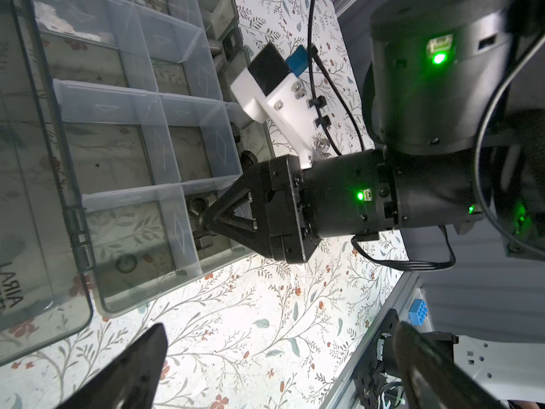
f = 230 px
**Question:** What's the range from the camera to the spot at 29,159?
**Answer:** ~18.0cm.

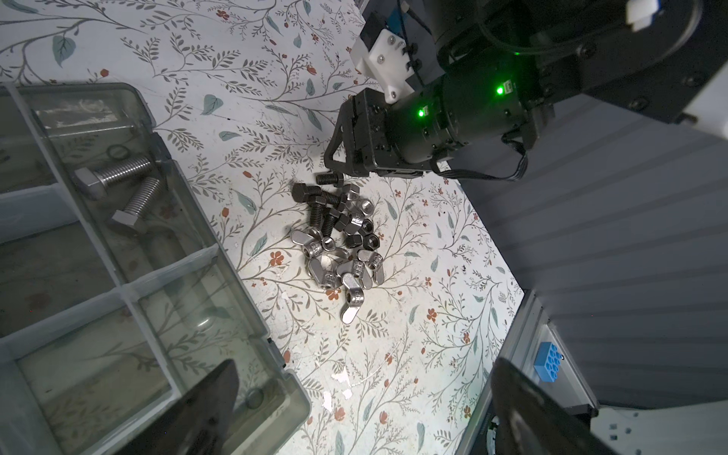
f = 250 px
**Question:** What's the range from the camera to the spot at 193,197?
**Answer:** ~21.3cm.

